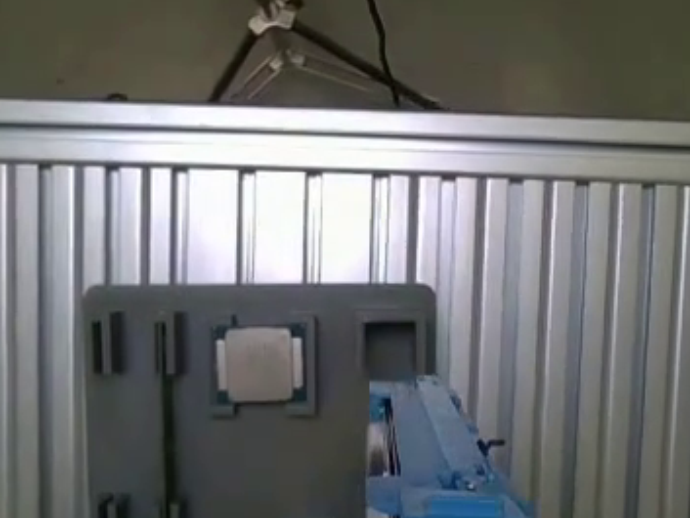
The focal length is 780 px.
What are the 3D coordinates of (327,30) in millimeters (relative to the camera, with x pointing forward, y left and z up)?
(1216, 26, 348)

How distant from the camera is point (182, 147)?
0.457m

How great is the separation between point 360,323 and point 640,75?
0.961 m

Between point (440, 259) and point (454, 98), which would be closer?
point (440, 259)

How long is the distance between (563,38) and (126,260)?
956 millimetres

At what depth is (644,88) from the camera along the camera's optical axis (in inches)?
47.78

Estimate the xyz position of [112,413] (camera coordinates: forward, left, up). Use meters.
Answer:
(0.451, 0.136, -0.091)

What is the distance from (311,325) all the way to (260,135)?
114 mm

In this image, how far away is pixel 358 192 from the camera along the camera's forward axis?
1.495 ft

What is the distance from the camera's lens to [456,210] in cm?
45.6

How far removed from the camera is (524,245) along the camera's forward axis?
45.4cm

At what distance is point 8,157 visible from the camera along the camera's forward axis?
1.506 feet

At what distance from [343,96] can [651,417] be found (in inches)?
30.64

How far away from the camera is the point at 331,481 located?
0.449 m

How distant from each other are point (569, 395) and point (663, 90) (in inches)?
35.77

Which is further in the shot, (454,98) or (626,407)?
(454,98)

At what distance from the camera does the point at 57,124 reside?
0.459m

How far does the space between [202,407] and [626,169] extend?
0.285 metres

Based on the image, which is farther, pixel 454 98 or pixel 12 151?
pixel 454 98

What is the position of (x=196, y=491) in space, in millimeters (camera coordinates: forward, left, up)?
(450, 88, -138)

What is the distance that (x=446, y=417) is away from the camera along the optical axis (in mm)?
181
